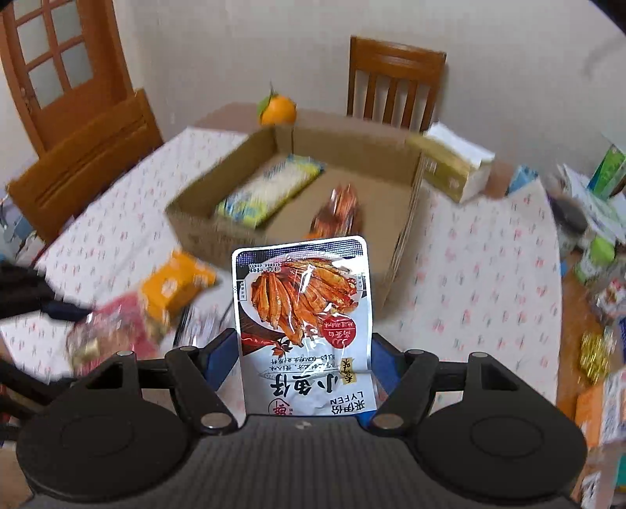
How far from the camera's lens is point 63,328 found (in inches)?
11.30

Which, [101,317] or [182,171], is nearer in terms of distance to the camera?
[101,317]

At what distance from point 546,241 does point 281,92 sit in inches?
53.22

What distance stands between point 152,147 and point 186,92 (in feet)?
4.12

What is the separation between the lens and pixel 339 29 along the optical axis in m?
0.91

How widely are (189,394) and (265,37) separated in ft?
4.91

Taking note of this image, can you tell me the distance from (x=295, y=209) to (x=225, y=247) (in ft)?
0.42

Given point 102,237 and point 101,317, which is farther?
point 102,237

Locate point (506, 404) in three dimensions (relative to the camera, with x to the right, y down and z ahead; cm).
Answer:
(5.0, 3.3, 5.3)

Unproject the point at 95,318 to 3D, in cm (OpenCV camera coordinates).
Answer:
(-14.9, 3.6, 16.9)

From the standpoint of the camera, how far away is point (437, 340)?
27.6cm

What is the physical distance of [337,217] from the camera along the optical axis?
0.33 m

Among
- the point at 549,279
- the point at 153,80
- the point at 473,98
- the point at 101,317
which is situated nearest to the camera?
the point at 101,317

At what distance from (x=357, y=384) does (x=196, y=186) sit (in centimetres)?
29.9

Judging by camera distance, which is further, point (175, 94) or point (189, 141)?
point (175, 94)

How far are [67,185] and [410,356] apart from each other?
2.171 feet

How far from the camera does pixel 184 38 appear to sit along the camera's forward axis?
1.16 m

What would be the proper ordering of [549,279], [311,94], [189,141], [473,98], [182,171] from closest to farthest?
1. [549,279]
2. [182,171]
3. [189,141]
4. [473,98]
5. [311,94]

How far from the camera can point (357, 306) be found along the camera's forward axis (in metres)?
0.14

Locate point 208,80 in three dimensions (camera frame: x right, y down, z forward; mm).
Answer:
(-537, -1077, 1350)

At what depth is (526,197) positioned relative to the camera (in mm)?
347

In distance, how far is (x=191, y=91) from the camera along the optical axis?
4.780 feet

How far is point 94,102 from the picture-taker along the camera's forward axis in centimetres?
134.0
